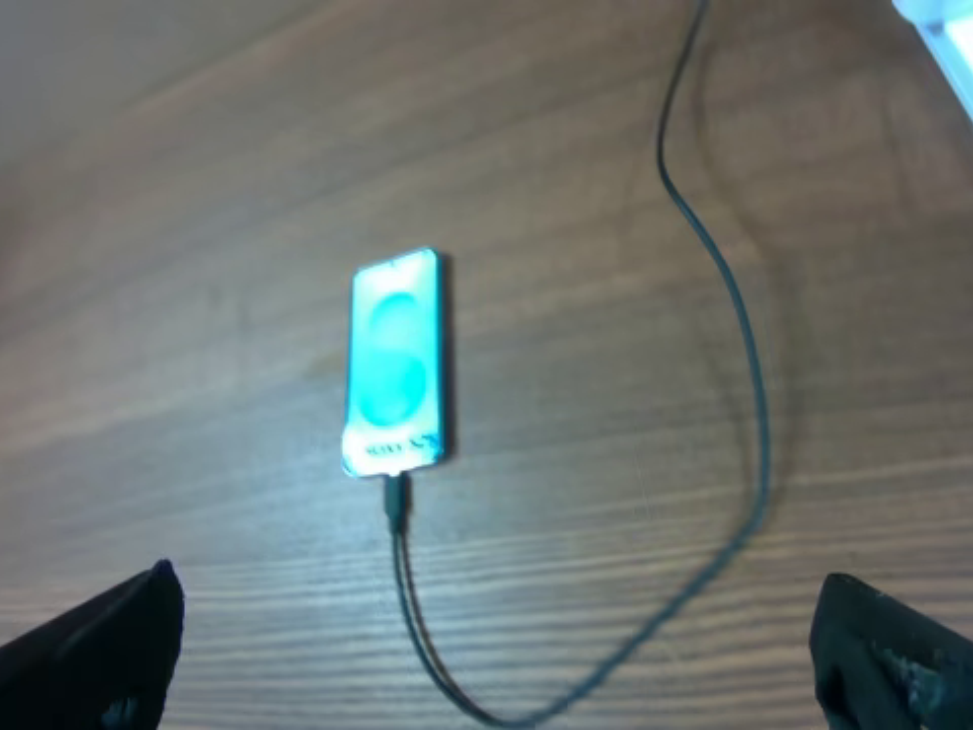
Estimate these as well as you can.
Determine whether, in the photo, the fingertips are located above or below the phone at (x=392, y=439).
Below

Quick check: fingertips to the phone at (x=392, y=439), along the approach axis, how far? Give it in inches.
Roughly 10.6 in

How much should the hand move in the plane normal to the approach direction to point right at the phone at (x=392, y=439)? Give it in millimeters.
65 mm left, then 135 mm down

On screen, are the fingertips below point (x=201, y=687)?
No

